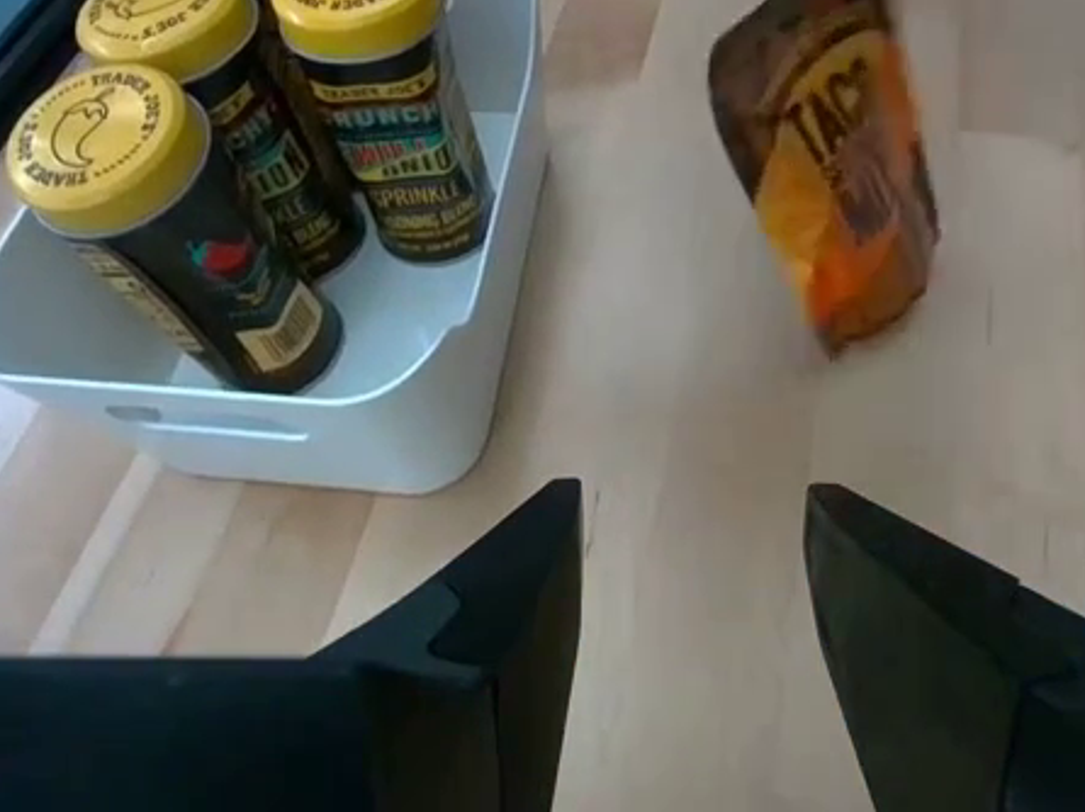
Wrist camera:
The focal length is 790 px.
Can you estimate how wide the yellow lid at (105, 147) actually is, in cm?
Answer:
~4.7 centimeters.
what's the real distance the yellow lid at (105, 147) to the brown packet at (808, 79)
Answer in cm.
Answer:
~18.4 centimeters.
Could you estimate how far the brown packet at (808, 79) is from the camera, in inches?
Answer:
~8.5 inches.
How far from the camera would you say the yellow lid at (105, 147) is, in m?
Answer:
~0.196 meters.
